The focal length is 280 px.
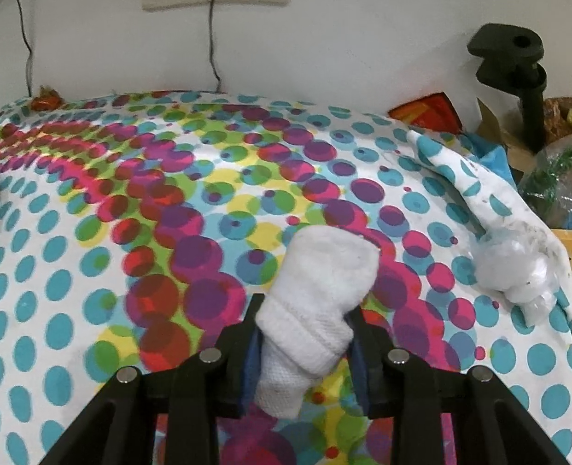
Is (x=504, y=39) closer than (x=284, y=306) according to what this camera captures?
No

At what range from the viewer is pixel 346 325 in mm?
91

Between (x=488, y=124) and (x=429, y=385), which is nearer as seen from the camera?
(x=429, y=385)

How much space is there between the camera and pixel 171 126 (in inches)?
10.20

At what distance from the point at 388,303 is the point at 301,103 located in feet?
0.787

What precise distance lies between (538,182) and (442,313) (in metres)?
0.223

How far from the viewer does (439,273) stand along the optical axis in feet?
0.552

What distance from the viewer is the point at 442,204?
0.211 metres

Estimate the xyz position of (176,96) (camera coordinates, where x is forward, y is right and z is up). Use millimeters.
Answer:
(293, -134, 162)

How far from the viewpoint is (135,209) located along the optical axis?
187 mm

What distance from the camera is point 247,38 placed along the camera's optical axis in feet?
0.829

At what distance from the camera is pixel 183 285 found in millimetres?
154

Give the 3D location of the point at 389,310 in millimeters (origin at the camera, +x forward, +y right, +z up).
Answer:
(151, 59, -45)

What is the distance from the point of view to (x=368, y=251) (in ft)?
0.330

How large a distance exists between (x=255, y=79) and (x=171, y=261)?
234 millimetres

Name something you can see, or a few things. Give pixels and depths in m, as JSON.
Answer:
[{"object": "plastic wad", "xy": [516, 277], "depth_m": 0.134}, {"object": "white sock", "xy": [320, 295], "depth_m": 0.090}]

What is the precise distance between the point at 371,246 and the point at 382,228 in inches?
3.72

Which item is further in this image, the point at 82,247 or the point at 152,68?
the point at 152,68
